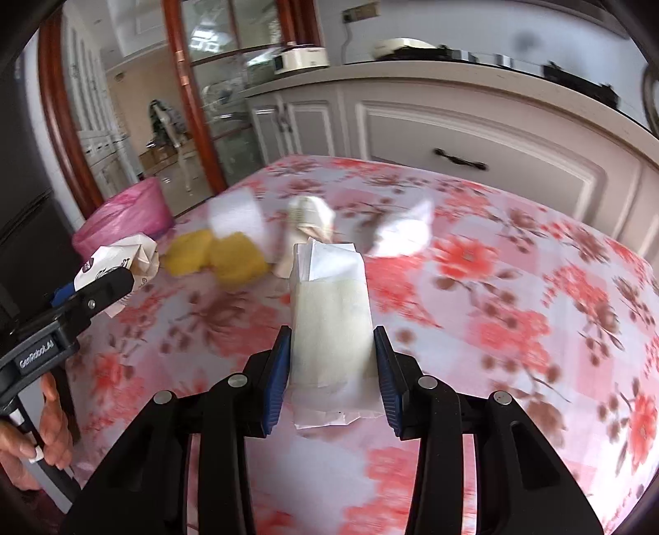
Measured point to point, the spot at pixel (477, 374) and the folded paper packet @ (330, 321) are 12 centimeters apart.
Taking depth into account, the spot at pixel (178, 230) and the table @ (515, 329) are 47 centimeters apart.
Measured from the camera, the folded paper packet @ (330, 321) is 11 centimeters away.
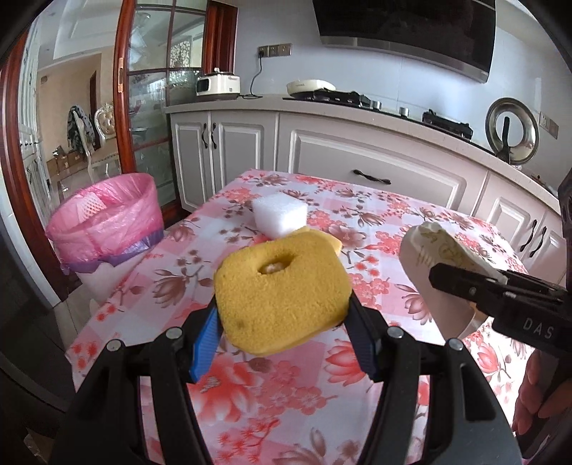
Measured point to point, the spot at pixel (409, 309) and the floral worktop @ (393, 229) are 19 centimeters apart.
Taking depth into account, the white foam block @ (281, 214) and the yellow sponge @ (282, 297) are 22 centimeters apart.
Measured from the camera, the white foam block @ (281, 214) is 31 centimeters away.
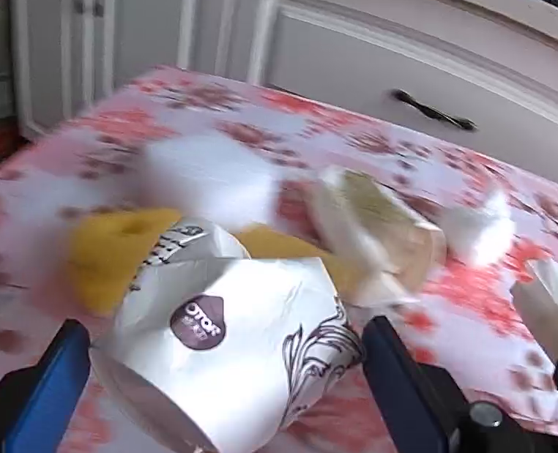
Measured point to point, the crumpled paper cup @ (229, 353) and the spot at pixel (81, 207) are 23 centimeters apart.
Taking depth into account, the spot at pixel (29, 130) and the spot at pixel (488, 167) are 127 centimeters apart.
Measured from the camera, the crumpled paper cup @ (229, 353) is 9 centimeters away.
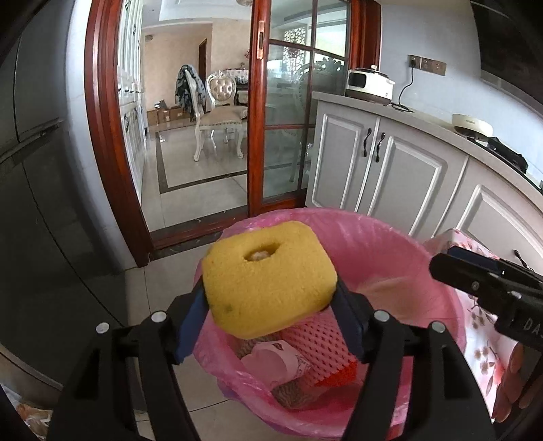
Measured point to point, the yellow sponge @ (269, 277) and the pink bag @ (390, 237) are 19 centimeters apart.
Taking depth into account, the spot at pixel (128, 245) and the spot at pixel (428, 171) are 133 centimeters apart.
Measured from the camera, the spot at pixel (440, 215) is 55 centimeters away.
